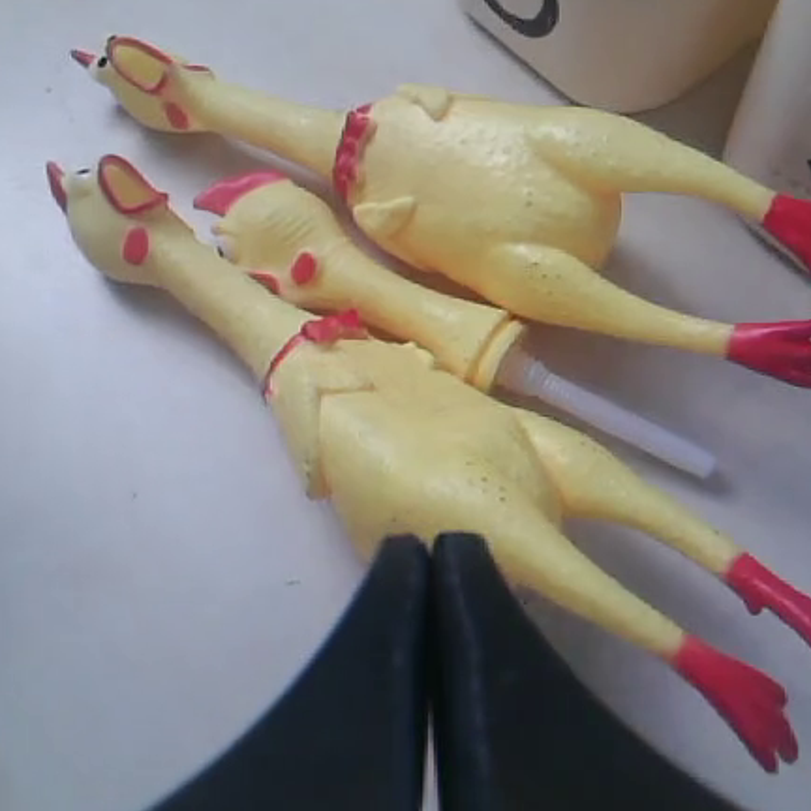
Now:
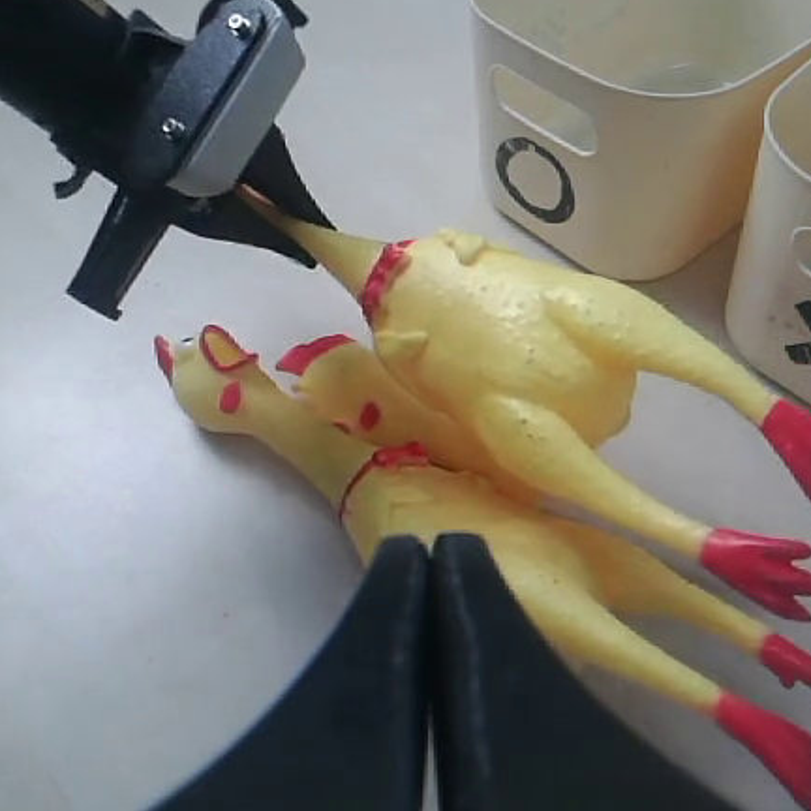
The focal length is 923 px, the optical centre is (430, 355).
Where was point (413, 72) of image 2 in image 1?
out of view
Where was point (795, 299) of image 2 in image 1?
[808, 153]
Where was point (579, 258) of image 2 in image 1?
[560, 82]
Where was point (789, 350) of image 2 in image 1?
hidden
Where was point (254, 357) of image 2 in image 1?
[164, 197]
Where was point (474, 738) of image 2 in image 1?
on the gripper
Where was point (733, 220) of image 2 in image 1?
[741, 42]
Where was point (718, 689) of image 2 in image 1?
[679, 634]
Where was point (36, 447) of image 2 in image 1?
out of view
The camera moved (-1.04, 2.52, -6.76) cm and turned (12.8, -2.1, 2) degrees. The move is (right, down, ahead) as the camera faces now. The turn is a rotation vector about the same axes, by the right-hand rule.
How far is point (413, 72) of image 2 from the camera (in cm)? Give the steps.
In image 1: out of view, so can't triangulate
Depth by eye ≈ 71.5 cm
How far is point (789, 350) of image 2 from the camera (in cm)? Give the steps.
In image 1: hidden, so can't triangulate
Depth by eye ≈ 47.8 cm
